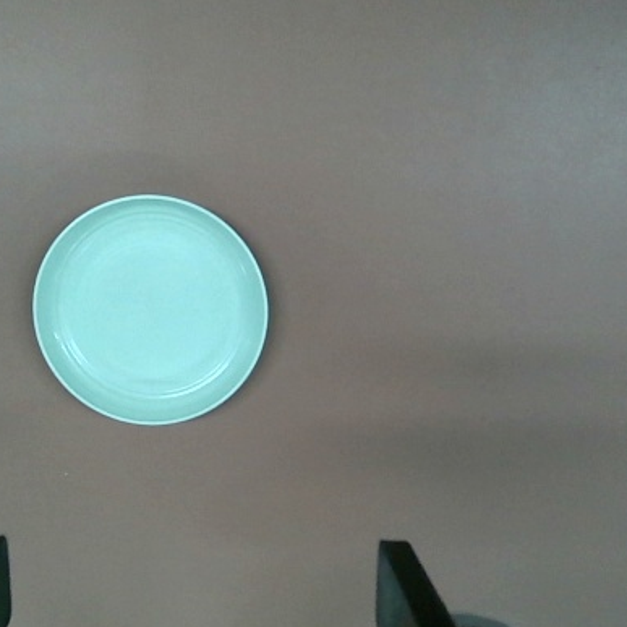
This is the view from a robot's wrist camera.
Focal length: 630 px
where's the blue plate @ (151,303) from the tool tip, lateral vertical and depth
Answer:
Estimate: 6.4 cm left, 3.4 cm up and 39.6 cm forward.
